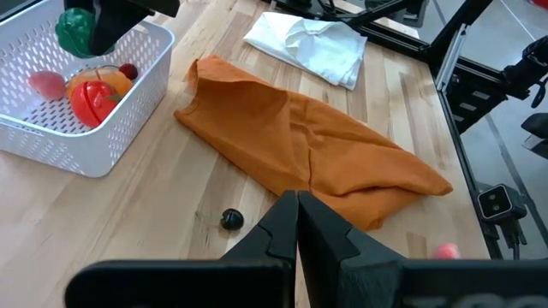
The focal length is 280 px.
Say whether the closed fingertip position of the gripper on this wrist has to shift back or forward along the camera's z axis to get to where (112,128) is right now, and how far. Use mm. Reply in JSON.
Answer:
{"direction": "forward", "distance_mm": 160}

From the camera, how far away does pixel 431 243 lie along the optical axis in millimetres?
374

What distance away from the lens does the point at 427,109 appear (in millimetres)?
599

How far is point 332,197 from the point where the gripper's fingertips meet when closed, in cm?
26.1

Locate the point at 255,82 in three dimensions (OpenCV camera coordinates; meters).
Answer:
(-0.027, -0.099, 0.373)

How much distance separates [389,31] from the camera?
0.742 m

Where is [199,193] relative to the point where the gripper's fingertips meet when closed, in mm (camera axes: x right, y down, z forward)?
(-100, 25, 217)

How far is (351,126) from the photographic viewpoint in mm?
450

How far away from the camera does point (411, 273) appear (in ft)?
0.115

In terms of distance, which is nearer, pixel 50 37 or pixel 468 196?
pixel 50 37

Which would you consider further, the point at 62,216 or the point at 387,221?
the point at 387,221

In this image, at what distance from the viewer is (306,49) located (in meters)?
0.567

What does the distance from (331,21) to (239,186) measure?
0.539 meters

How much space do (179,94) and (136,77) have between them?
0.062 meters

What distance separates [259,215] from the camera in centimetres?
33.3

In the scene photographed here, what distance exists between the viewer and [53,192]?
0.283m

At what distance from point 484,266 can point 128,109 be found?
0.318 meters

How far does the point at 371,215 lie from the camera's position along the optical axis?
0.340m

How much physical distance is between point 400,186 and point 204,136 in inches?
10.91

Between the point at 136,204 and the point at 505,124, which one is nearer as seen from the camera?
the point at 136,204

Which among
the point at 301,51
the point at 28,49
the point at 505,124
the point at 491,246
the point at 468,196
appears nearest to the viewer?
the point at 28,49

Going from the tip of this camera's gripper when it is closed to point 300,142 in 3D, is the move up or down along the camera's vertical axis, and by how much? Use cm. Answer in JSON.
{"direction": "up", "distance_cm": 3.9}

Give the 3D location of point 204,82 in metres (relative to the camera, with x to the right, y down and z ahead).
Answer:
(-0.095, -0.098, 0.367)

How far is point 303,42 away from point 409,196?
0.367m

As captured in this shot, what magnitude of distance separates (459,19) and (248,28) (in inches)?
19.87

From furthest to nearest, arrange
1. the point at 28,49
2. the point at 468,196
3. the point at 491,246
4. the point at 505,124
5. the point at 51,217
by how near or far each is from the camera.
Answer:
the point at 505,124
the point at 468,196
the point at 491,246
the point at 28,49
the point at 51,217

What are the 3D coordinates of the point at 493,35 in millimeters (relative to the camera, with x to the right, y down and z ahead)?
(2554, -1420, 3214)
